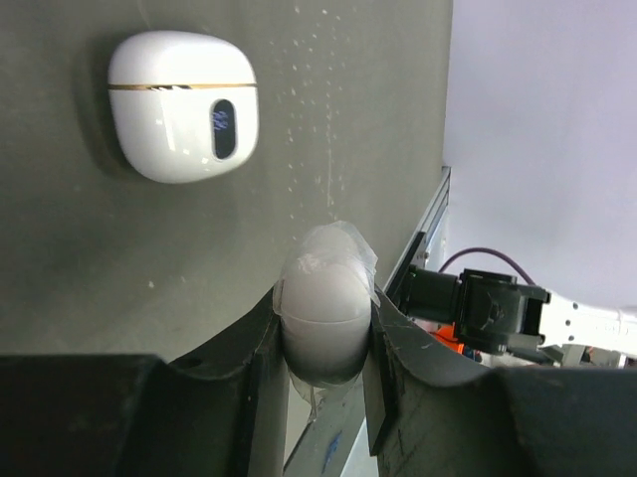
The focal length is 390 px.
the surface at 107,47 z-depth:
11.1cm
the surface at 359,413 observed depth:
40.4cm
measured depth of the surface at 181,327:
15.7cm
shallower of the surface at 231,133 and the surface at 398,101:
The surface at 231,133
